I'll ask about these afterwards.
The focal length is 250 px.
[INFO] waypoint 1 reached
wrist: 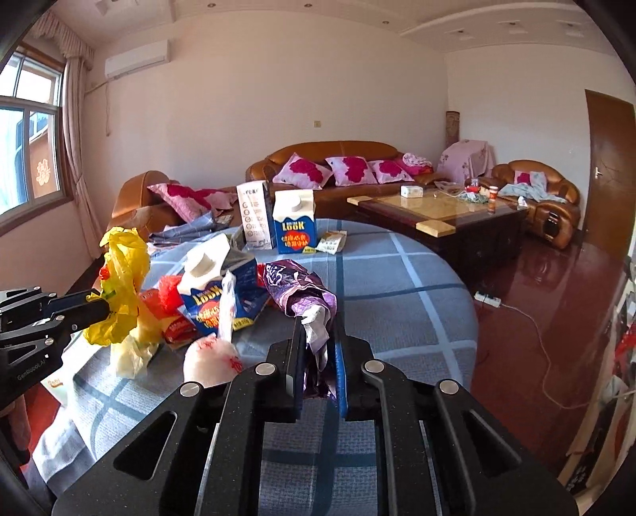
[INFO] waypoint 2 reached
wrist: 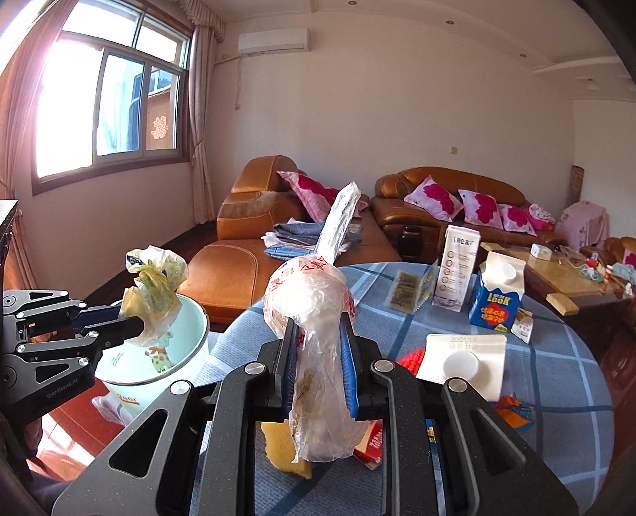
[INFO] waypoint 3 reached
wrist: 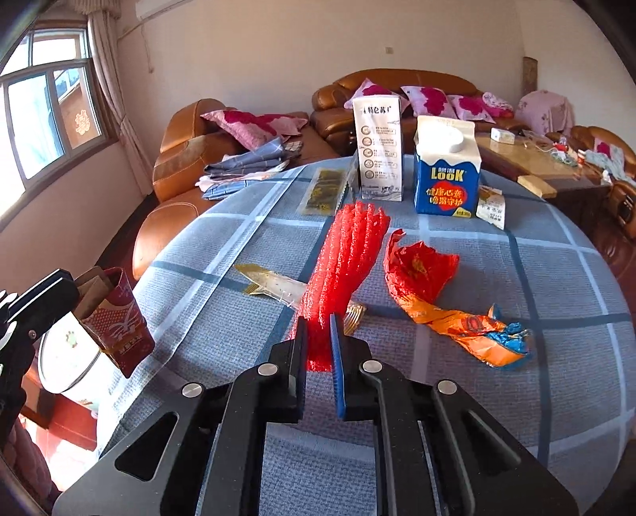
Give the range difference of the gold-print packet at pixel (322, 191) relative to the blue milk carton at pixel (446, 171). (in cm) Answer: 9.7 centimeters farther.
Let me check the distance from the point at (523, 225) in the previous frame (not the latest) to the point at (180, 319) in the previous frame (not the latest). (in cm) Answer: It comes to 277.8 centimeters.
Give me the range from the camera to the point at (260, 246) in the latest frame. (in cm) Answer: Depth: 25.7 centimeters.
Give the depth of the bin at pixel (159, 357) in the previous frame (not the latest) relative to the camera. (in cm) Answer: I'd say 40.0 centimeters.
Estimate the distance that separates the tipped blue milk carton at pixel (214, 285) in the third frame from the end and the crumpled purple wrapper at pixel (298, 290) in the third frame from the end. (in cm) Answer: It's about 14.3 centimeters.
